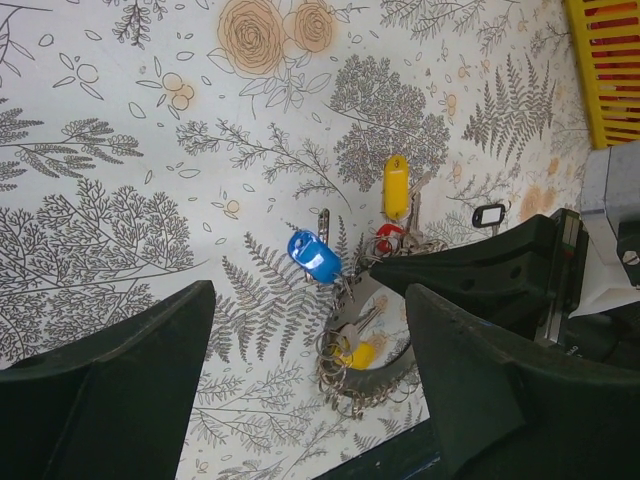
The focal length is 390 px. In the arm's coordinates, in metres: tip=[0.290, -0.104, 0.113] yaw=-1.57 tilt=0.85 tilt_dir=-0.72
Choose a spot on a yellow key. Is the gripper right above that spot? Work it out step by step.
Yellow key: pixel (396, 169)
Spot straight below the gripper: (208, 237)
Error right in the picture ≈ 0.146 m
Error up in the picture ≈ 0.031 m
Picture right, in the arm's axes = (cos(yaw), sin(yaw)) = (cos(-1.57), sin(-1.57)) = (0.001, -1.000)
Picture up, in the arm's axes = (-sin(yaw), cos(yaw)) = (1.000, 0.001)
Move = error right * picture right + error up * picture up = 0.146 * (0.001, -1.000) + 0.031 * (1.000, 0.001) = (0.031, -0.146) m
New position = tip + move = (0.290, -0.104) + (0.031, -0.146) = (0.321, -0.250) m
Length of the move = sqrt(0.031^2 + (-0.146)^2) = 0.149 m
Lined up (within 0.02 m)? 0.149 >= 0.02, so no
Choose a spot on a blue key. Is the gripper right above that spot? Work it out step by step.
Blue key: pixel (307, 250)
Spot straight below the gripper: (208, 237)
Error right in the picture ≈ 0.064 m
Error up in the picture ≈ -0.017 m
Picture right, in the arm's axes = (cos(yaw), sin(yaw)) = (cos(-1.57), sin(-1.57)) = (0.001, -1.000)
Picture up, in the arm's axes = (-sin(yaw), cos(yaw)) = (1.000, 0.001)
Move = error right * picture right + error up * picture up = 0.064 * (0.001, -1.000) + (-0.017) * (1.000, 0.001) = (-0.017, -0.064) m
New position = tip + move = (0.290, -0.104) + (-0.017, -0.064) = (0.273, -0.168) m
Length of the move = sqrt((-0.017)^2 + (-0.064)^2) = 0.066 m
Lined up (within 0.02 m)? 0.066 >= 0.02, so no
